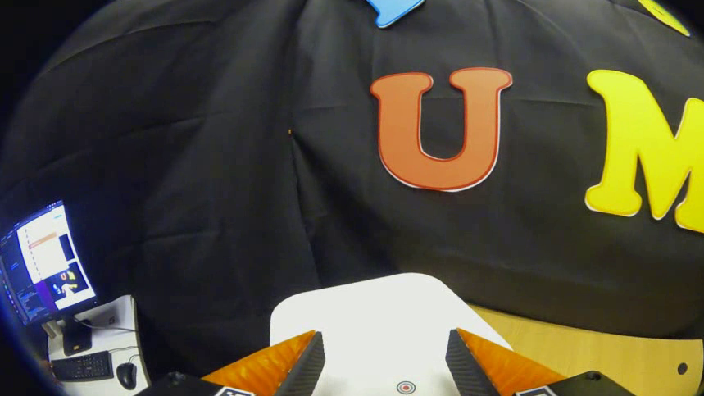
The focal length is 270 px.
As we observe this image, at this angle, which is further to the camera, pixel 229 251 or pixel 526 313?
pixel 229 251

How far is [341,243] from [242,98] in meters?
0.550

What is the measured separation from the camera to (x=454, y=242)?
482 mm

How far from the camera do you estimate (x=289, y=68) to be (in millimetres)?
709

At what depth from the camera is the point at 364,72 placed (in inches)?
21.51

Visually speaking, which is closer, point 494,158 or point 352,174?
point 494,158

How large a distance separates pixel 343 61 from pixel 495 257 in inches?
24.37

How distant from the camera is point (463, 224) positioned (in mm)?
462

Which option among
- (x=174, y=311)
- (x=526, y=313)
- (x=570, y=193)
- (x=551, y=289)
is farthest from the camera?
(x=174, y=311)

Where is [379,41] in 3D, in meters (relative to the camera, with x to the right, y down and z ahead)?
(0.046, -0.415, 0.505)

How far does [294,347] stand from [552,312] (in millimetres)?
544

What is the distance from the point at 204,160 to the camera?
0.628 meters

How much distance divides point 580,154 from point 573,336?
0.460 metres

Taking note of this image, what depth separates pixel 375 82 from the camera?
1.737 ft

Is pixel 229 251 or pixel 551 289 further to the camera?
pixel 229 251

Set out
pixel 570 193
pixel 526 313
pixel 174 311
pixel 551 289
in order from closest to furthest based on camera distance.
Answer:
pixel 570 193
pixel 551 289
pixel 526 313
pixel 174 311

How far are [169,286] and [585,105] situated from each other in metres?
1.072

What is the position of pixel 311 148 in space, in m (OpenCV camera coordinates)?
(-0.110, -0.151, 0.692)

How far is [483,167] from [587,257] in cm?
26.4

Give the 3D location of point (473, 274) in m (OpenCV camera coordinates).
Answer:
(0.249, 0.176, 0.477)

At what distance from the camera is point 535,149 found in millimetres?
344

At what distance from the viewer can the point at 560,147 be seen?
0.312m

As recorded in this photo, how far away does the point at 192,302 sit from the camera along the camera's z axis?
2.085 feet
